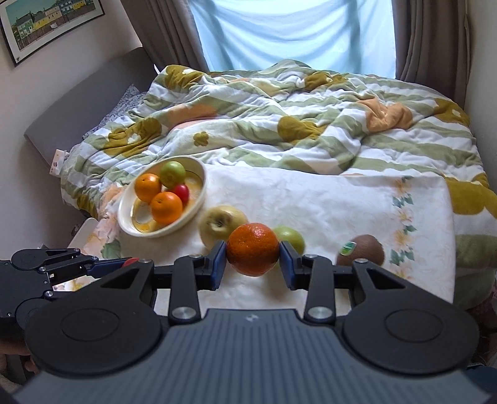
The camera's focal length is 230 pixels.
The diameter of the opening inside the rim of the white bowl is 0.186 m.
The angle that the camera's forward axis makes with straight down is 43°.
